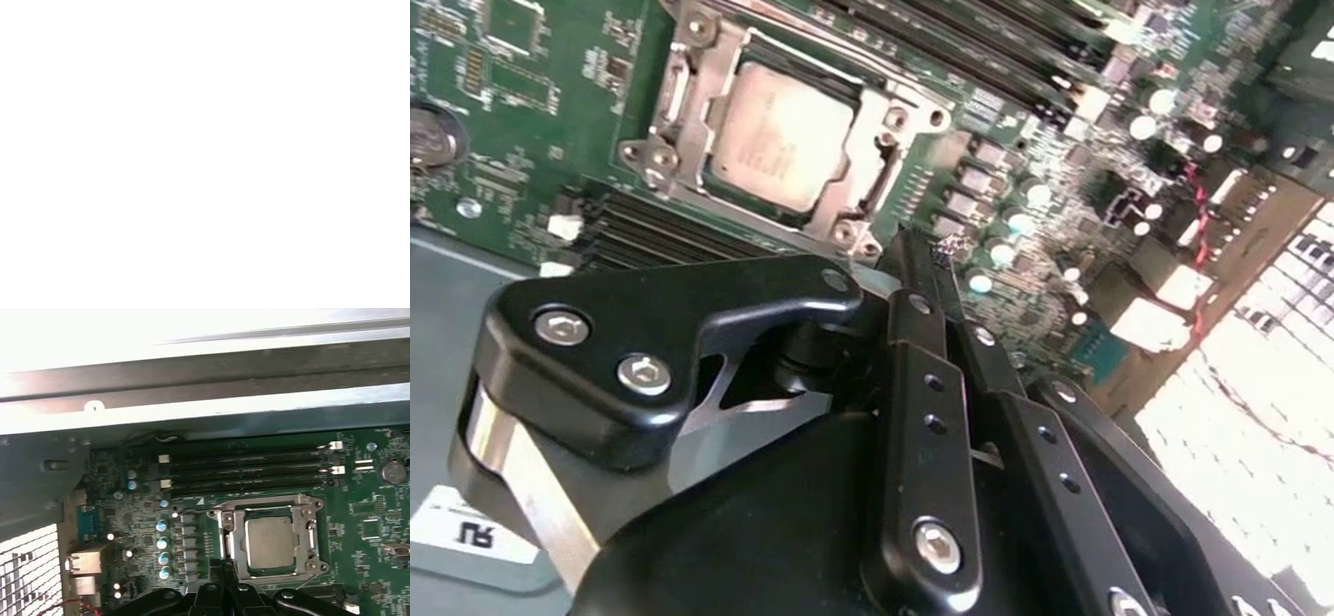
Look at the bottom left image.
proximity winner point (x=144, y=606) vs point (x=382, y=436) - point (x=144, y=606)
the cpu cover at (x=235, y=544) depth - 21.5cm
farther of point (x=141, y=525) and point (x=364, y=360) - point (x=141, y=525)
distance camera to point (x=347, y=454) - 22.4cm
